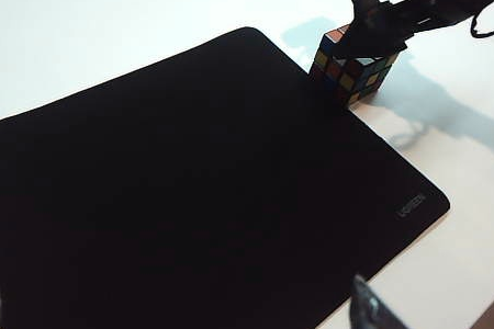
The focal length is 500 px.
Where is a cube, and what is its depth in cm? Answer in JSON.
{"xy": [347, 79], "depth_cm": 49.9}
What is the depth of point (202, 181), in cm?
42.6
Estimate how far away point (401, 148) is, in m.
0.49
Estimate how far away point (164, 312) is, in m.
0.35
